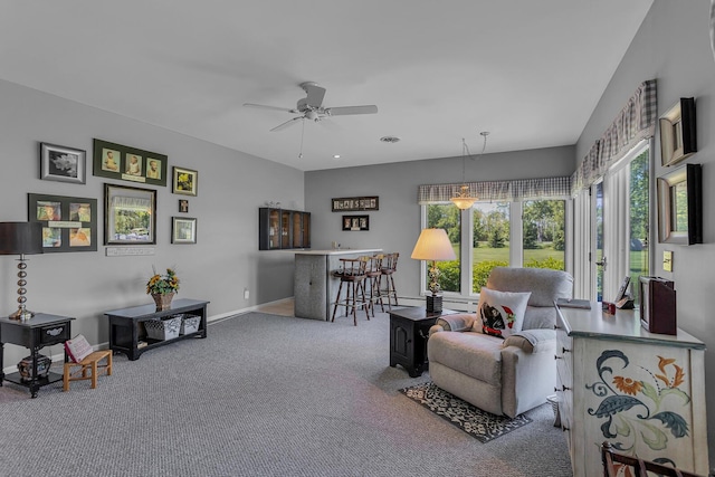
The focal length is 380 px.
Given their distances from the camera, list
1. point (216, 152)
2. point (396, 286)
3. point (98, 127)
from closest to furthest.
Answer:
1. point (98, 127)
2. point (216, 152)
3. point (396, 286)

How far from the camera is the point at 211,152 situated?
548 cm

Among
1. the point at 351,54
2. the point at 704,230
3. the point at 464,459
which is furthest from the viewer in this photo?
the point at 351,54

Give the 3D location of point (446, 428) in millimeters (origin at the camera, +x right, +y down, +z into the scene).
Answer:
(578, 1235, 2453)

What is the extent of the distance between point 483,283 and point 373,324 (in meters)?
2.10

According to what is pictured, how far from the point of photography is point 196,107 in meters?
4.01

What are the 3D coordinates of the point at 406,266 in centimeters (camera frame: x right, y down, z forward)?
(87, 50, 679)

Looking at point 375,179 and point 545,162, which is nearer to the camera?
point 545,162

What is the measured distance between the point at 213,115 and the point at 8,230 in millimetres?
2173

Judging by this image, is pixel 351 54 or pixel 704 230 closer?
pixel 704 230

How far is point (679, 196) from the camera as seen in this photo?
5.73 ft

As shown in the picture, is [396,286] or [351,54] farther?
[396,286]

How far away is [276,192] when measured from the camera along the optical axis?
686 centimetres

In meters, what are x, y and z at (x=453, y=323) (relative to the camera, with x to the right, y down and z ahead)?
(0.80, 0.71, 3.17)

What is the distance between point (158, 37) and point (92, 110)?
1.99 meters

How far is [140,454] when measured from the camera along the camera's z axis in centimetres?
216

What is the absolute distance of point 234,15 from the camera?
2359 millimetres

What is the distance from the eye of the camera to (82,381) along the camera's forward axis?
324cm

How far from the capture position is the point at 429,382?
3193 millimetres

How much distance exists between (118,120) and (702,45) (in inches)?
195

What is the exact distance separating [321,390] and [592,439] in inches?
77.5

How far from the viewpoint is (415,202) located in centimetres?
674

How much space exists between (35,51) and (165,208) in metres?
2.24
